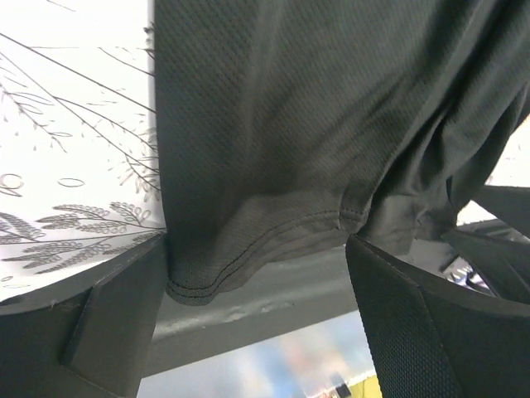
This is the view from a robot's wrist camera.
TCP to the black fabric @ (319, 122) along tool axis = 3.4 centimeters
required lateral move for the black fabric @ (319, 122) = Right
